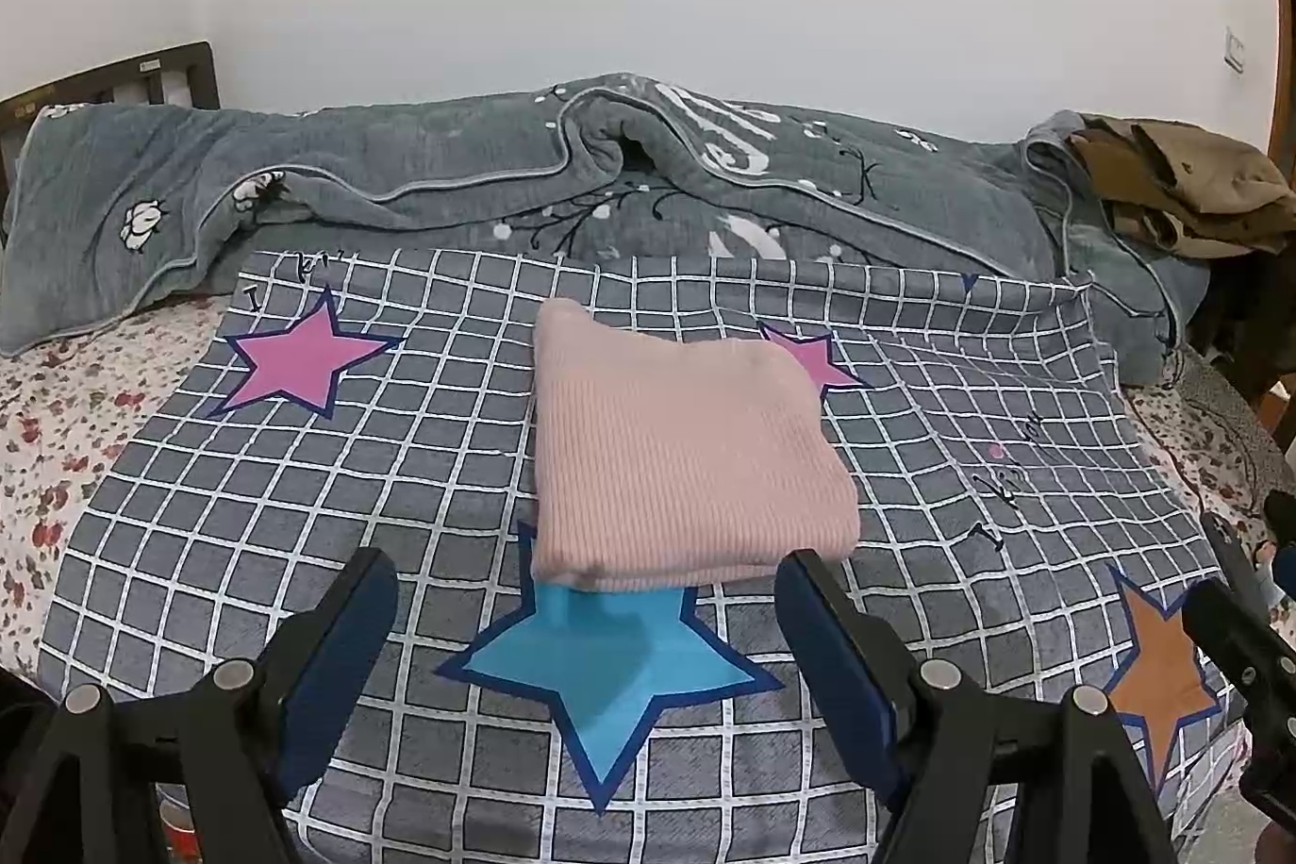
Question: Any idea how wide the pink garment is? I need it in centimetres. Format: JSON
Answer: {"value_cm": 18.5}

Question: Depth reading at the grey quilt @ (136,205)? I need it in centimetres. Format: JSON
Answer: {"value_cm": 55.5}

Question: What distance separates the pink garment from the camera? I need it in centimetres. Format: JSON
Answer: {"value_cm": 32.9}

